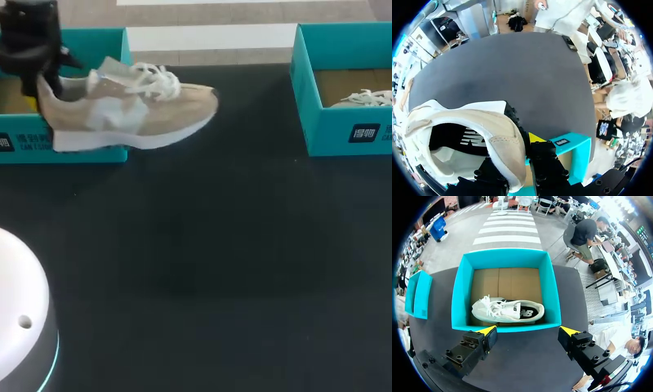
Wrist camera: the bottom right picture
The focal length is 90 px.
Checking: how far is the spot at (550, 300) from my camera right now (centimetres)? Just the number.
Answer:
33.5
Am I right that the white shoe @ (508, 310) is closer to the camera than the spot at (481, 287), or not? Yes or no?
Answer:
yes
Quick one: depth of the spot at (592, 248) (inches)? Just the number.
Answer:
84.8
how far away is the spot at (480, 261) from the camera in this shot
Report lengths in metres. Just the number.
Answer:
0.334
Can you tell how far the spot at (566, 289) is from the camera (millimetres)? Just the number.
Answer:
467
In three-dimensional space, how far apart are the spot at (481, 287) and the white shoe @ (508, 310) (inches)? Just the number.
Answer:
8.3
